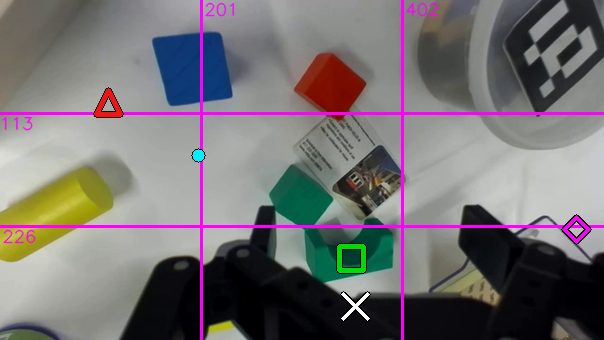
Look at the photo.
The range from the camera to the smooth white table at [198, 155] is 0.229 meters.
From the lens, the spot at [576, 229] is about 0.334 meters away.
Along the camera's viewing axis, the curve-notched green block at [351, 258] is 0.257 meters out.
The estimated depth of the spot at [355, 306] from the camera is 0.082 meters.
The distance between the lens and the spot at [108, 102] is 0.207 meters.
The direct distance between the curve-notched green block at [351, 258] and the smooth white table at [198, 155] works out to 0.132 meters.
